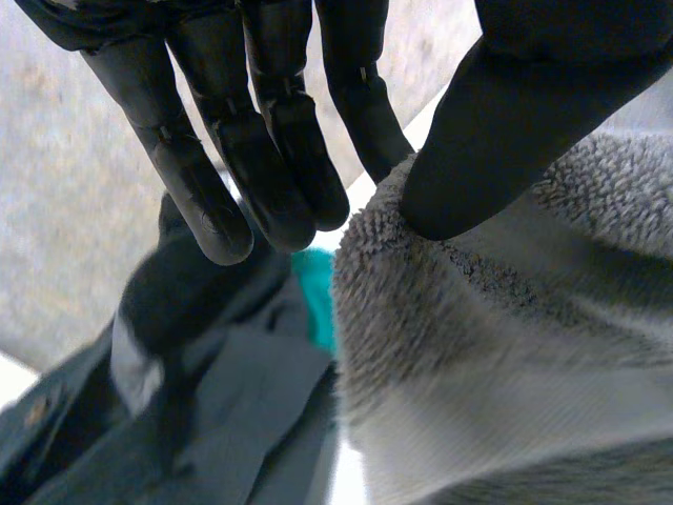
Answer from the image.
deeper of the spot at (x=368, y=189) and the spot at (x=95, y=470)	The spot at (x=368, y=189)
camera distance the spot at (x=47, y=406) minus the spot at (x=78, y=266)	-336 mm
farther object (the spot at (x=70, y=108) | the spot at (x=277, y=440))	The spot at (x=70, y=108)
